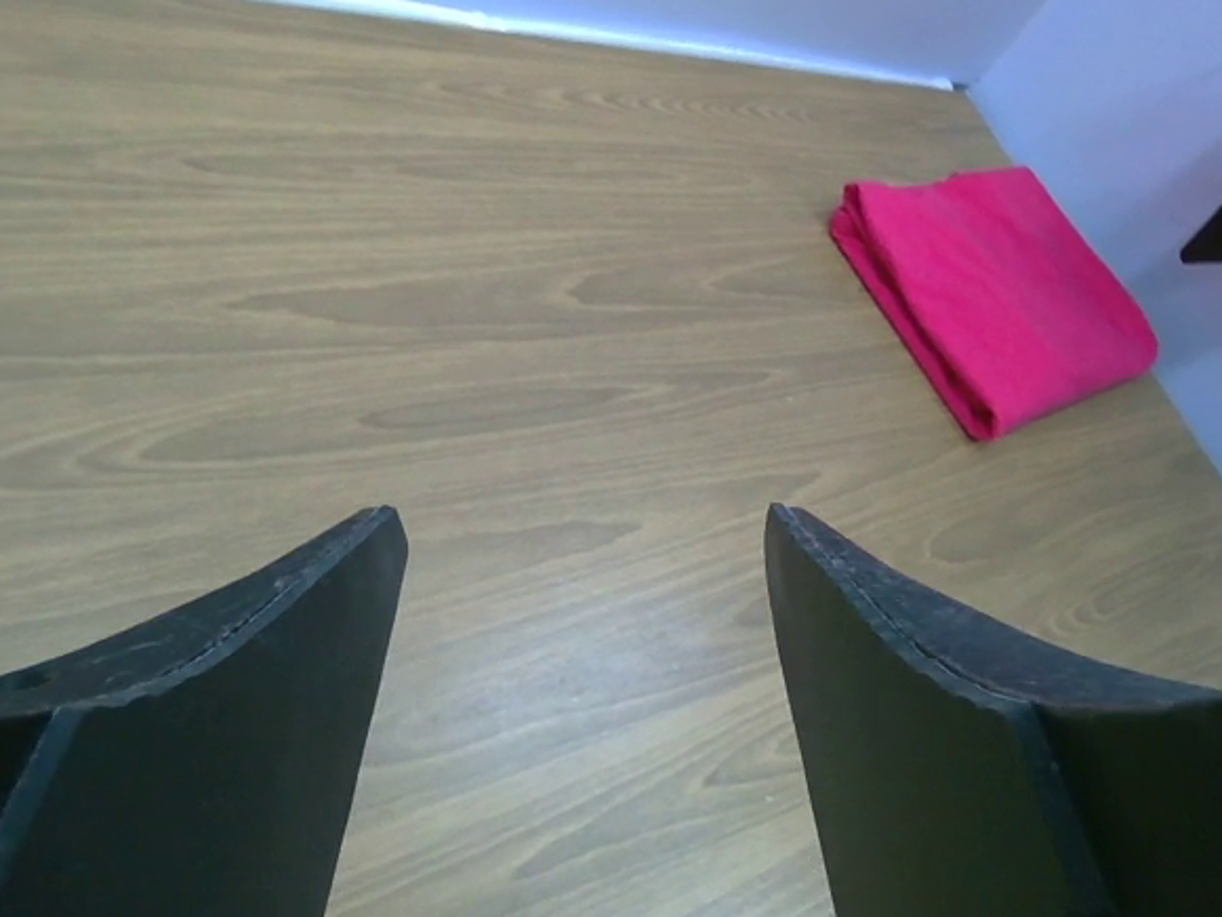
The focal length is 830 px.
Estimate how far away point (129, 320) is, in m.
0.379
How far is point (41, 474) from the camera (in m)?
0.333
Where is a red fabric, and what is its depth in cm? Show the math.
Pixel: (1004, 306)
Endpoints: (927, 186), (1072, 400)
Apparent size = √((1072 - 927)² + (400 - 186)²) = 258 px
Real size ≈ 20.2 cm
Depth = focal length · real size / apparent size = 830 · 20.2 / 258 = 65.0 cm
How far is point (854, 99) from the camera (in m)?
0.755
